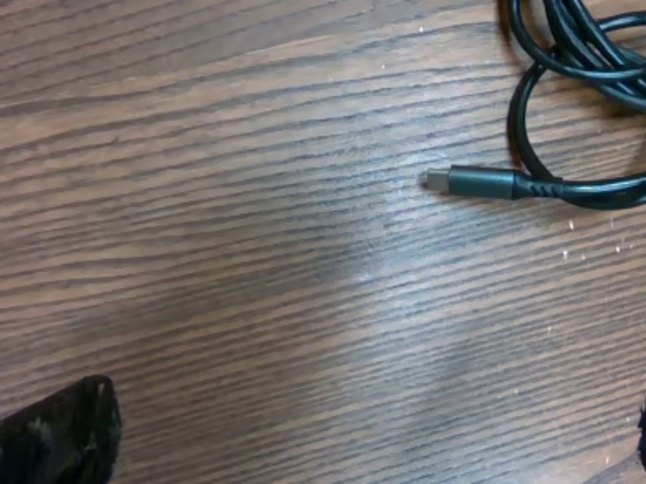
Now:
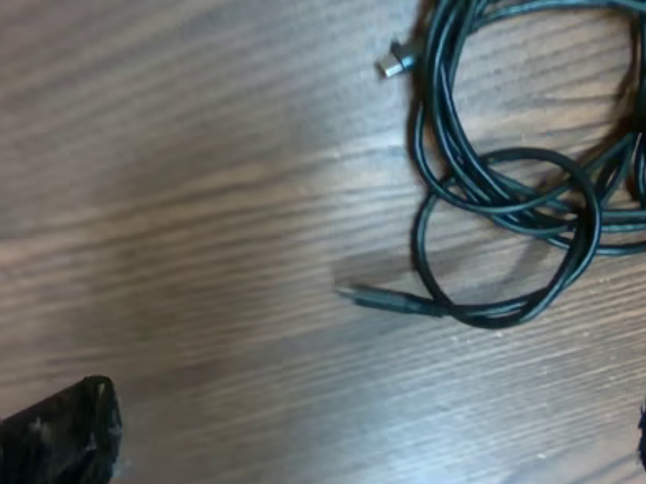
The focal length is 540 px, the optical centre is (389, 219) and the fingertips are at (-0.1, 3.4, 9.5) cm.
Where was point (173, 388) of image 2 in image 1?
[220, 304]
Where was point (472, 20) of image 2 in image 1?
out of view
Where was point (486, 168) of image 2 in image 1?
[599, 30]
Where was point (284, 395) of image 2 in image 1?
[358, 318]
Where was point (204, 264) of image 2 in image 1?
[266, 148]
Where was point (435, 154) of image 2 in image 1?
[532, 30]
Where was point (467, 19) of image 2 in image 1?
out of view
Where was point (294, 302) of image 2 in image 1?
[372, 197]
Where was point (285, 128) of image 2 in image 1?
out of view
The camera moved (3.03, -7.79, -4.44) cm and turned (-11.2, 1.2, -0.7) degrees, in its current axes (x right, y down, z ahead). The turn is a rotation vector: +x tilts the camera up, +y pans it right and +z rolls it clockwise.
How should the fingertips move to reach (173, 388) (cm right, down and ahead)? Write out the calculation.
Match in image 1: (220, 304)
Lens distortion: small
Corrected for the turn = (220, 304) rotated by (11.2, -1.2, 0.7) degrees = (209, 196)
Disparity in y = 196 - 388 = -192 px
Pixels from centre = 196 - 219 = -23 px
Depth = (focal length · move down - pixels from centre · move ahead) / disparity = (540 · (-7.79) - (-23) · (-4.44)) / (-192) = (-4206.6 - 102.12) / (-192) = -4308.72 / (-192) = 22.4 cm
Right of the camera = (x - centre x) · depth / focal length = (173 - 389) · 22.4 / 540 = -9.0 cm
Down from the camera = (y - centre y) · depth / focal length = (388 - 219) · 22.4 / 540 = 7.0 cm
Offset = (right, down, depth) - fingertips = (-9.0, 7.0, 22.4) - (-0.1, 3.4, 9.5) = (-8.9, 3.6, 12.9) cm
Between the fingers? no
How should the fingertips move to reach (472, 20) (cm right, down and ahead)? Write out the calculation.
Match in image 1: out of view, so can't triangulate
Depth ≈ 19.4 cm
Right of the camera = (x - centre x) · depth / focal length = (472 - 389) · 19.4 / 540 = 3.0 cm
Down from the camera = (y - centre y) · depth / focal length = (20 - 219) · 19.4 / 540 = -7.1 cm
Offset = (right, down, depth) - fingertips = (3.0, -7.1, 19.4) - (-0.1, 3.4, 9.5) = (3.1, -10.5, 9.9) cm
Between the fingers? no
